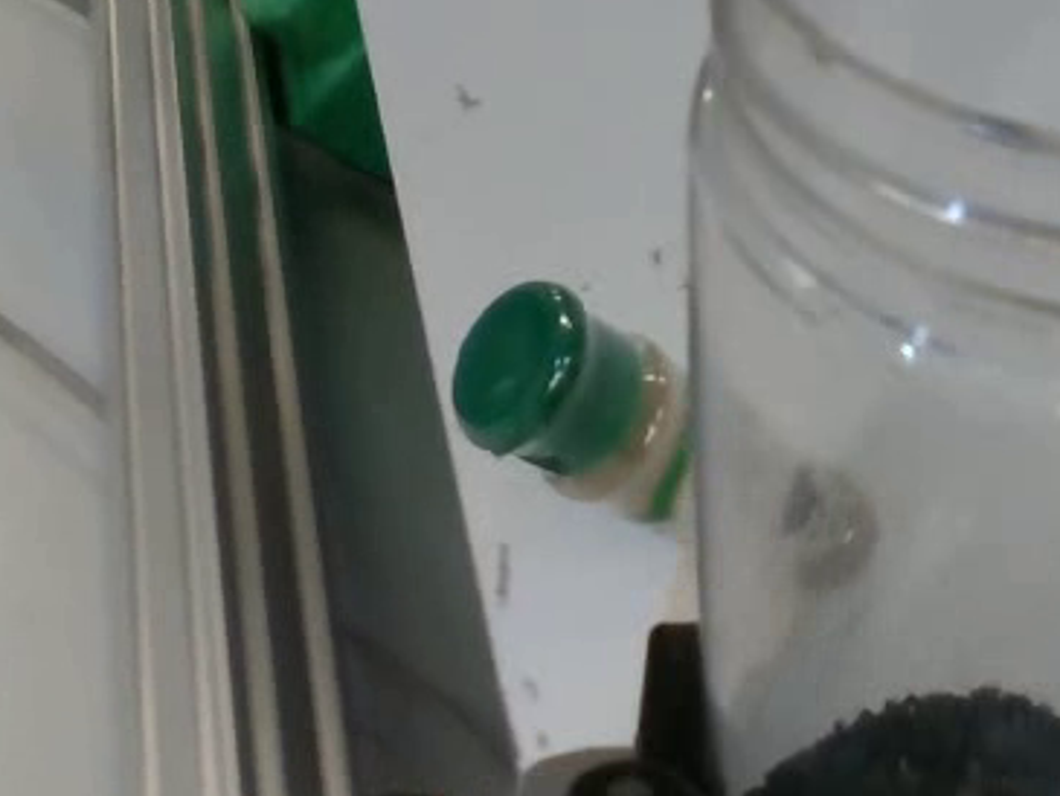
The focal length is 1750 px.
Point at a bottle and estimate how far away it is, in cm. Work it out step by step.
Location: (561, 390)
Edges: (545, 473), (622, 333)
Apparent span = √((622 - 545)² + (473 - 333)²) = 160 px
Actual span ≈ 3.3 cm
Distance from the camera = focal length · actual span / apparent span = 1750 · 3.3 / 160 = 36.1 cm
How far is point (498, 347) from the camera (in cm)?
36.1
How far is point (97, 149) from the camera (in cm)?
83.7
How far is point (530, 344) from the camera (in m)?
0.35
